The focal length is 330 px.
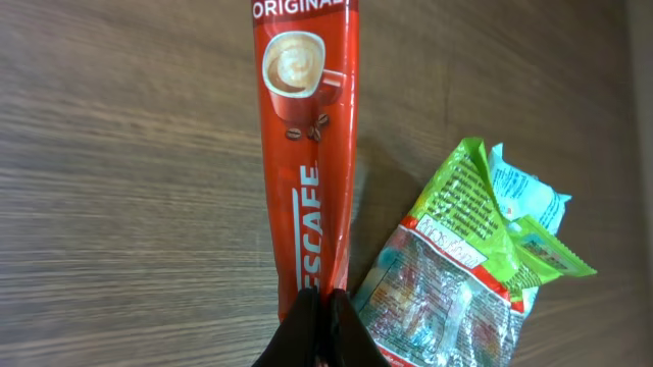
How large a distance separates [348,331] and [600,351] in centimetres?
47.5

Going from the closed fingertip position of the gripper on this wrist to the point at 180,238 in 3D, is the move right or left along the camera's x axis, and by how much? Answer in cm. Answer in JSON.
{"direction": "left", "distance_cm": 6.7}

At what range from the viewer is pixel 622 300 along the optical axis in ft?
1.413

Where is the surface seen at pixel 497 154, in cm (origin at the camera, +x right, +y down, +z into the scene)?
(13.4, -2.2, 25.4)

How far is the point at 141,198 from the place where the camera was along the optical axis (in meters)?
0.147

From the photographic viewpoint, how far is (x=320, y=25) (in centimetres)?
7.6

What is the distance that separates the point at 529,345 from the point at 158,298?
0.322m

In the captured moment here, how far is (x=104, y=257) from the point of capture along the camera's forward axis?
13.8cm

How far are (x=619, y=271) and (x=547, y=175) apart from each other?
0.702 feet

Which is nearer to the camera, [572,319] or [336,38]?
[336,38]

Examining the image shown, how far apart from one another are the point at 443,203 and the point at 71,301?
0.187m

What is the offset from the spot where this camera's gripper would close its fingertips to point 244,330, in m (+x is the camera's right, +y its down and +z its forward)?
(-0.040, 0.040, 0.071)

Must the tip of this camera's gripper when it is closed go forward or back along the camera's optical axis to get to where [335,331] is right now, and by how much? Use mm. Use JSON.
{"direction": "back", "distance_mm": 27}

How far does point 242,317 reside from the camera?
6.55 inches

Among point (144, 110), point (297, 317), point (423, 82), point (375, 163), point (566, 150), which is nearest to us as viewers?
point (297, 317)

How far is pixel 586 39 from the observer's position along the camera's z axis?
0.445 meters

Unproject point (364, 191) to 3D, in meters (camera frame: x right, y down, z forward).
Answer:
(0.027, 0.006, 0.215)

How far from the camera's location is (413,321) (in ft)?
0.631

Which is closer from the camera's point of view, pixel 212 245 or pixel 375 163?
pixel 212 245

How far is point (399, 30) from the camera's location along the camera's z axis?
0.811 feet

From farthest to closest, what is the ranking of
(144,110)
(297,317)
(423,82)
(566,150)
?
(566,150) > (423,82) > (144,110) > (297,317)

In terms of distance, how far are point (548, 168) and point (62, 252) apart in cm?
41.3

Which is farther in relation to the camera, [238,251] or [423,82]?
[423,82]

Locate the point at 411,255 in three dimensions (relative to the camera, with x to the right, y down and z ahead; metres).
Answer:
(0.052, 0.043, 0.195)

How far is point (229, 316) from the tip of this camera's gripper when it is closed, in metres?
0.088

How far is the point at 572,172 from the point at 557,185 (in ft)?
0.145

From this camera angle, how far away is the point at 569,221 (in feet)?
1.213
